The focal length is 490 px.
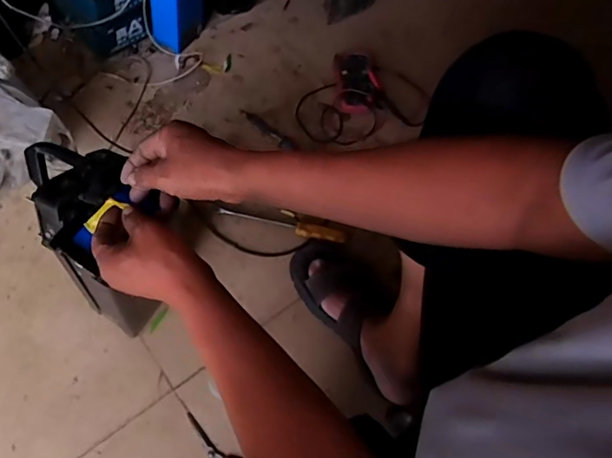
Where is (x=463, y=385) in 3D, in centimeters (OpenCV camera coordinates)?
(10.1, 10.4, 35.8)

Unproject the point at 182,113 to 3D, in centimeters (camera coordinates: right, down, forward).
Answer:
(-25.9, -24.1, 98.6)

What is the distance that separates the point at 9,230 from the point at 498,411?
79.9 centimetres

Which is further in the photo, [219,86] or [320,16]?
[320,16]

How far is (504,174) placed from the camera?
0.408 m

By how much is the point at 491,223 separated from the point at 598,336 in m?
0.145

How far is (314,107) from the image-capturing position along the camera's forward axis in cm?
104.7

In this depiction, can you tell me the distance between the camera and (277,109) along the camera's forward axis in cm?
103.5

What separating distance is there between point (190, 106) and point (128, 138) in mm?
153

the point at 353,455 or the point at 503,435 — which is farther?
the point at 353,455

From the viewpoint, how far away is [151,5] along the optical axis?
96.6 cm

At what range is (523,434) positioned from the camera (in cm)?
27.3

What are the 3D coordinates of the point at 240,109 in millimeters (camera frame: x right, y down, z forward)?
(-142, -250, 1015)

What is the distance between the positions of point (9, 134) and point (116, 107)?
285 mm

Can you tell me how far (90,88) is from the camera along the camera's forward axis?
0.947 meters

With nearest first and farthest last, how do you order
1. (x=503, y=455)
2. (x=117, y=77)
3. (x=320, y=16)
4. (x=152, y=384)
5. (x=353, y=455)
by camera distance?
1. (x=503, y=455)
2. (x=353, y=455)
3. (x=152, y=384)
4. (x=117, y=77)
5. (x=320, y=16)

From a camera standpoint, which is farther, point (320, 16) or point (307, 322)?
point (320, 16)

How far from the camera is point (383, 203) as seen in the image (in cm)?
43.9

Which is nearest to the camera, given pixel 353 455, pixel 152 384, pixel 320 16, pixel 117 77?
pixel 353 455

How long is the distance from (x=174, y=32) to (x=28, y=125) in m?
0.422

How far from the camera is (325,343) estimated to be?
828mm

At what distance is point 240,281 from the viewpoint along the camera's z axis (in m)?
0.862

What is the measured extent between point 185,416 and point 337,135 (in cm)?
61.4
